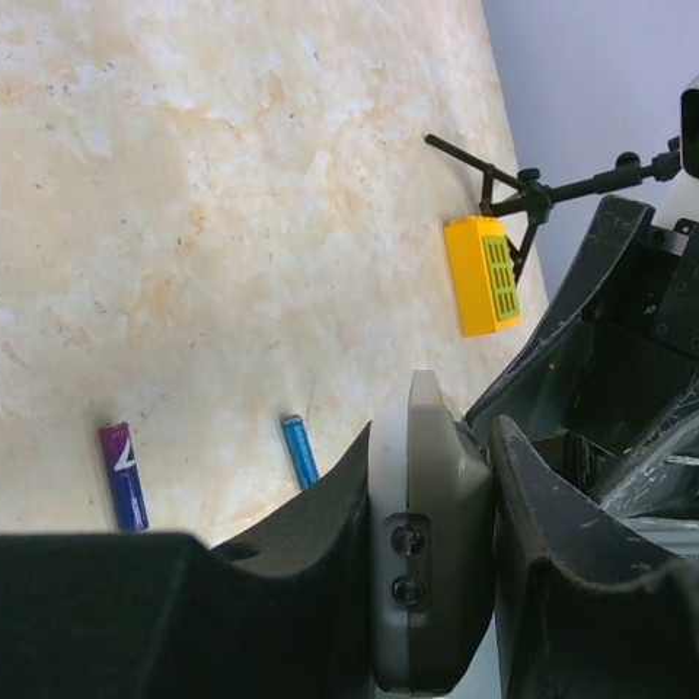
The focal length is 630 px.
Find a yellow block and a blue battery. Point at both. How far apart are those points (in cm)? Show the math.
Yellow block: pixel (476, 243), depth ~ 53.4 cm
Blue battery: pixel (112, 436), depth ~ 24.0 cm
Offset across the image ~ 19.8 cm
Depth offset = 53.4 - 24.0 = 29.4 cm
Distance = sqrt(offset across the image**2 + depth offset**2) = sqrt(19.8**2 + 29.4**2) = 35.4 cm
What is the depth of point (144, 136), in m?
0.281
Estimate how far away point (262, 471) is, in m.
0.318
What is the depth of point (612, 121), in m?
0.736
